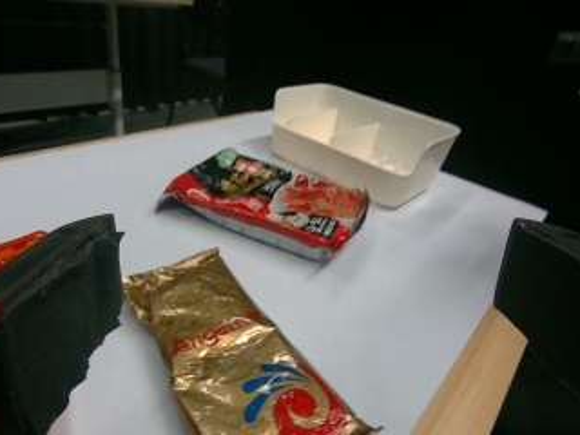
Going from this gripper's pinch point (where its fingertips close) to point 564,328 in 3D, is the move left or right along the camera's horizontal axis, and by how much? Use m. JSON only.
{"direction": "right", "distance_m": 0.048}

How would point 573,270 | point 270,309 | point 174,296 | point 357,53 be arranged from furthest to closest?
point 357,53 > point 270,309 > point 174,296 > point 573,270

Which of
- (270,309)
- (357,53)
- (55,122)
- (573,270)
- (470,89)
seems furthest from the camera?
(55,122)

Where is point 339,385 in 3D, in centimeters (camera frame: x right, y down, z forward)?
(3.4, 11.4, 26.9)

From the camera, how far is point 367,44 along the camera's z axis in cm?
125.7

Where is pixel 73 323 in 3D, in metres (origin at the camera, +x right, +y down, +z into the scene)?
(-0.039, 0.019, 0.069)

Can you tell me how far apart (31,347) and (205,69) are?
1917mm

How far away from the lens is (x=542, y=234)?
0.270 ft

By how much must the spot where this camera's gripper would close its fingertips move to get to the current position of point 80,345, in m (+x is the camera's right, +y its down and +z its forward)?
(-0.044, 0.017, -0.042)

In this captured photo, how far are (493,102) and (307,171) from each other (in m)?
0.654

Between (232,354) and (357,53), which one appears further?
(357,53)

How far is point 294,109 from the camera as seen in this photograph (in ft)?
1.971

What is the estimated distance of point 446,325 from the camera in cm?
33.8

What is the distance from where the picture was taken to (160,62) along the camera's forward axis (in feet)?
7.919

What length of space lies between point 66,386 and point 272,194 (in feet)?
1.218

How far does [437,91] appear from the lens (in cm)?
108.9

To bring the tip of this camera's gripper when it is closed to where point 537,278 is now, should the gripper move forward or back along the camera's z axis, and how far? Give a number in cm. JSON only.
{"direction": "back", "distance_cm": 3.2}

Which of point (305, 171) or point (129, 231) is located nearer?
point (129, 231)

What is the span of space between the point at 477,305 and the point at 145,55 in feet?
8.085

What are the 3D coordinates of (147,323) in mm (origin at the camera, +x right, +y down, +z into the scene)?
(-99, 73, 268)

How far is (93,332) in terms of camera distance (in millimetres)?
76

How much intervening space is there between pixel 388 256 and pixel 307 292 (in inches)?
4.55

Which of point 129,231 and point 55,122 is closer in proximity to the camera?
point 129,231

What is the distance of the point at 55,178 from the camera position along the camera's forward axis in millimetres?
432

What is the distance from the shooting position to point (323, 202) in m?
0.412

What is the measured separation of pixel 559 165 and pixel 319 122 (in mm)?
592

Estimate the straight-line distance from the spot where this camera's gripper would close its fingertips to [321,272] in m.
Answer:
0.262
